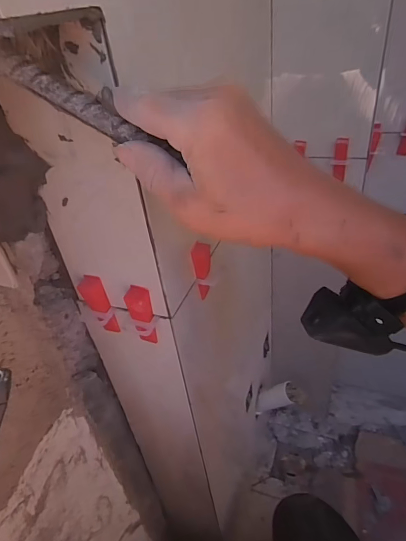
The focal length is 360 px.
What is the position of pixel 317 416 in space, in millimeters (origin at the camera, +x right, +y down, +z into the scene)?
(338, 430, 1071)

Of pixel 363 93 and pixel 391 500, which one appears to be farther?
pixel 391 500

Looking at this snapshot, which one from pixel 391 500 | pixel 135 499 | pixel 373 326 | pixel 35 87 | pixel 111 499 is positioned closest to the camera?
pixel 35 87

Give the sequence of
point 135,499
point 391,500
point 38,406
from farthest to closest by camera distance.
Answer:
point 391,500 → point 135,499 → point 38,406

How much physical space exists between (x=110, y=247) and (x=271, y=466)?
895 millimetres

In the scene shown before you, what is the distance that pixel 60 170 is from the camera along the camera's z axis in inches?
11.68

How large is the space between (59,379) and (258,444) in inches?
30.66

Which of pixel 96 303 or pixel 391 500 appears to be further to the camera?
pixel 391 500

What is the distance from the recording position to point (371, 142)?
0.616 m

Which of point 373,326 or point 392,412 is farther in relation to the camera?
point 392,412

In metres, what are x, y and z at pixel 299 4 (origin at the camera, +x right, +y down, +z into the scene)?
(0.139, -0.383, 0.525)

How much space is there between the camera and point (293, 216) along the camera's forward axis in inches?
7.59

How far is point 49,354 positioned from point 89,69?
274mm

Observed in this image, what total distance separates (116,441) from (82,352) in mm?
171

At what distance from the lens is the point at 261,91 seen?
601mm

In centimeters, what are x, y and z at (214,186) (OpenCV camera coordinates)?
(0.6, -4.3, 18.5)

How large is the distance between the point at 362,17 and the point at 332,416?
981 mm

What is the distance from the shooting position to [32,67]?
202mm

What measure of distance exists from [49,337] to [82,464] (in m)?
0.199

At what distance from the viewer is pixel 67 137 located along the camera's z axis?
0.276m

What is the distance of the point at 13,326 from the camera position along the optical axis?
13.07 inches

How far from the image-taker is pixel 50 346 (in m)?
0.379

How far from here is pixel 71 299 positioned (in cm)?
40.5
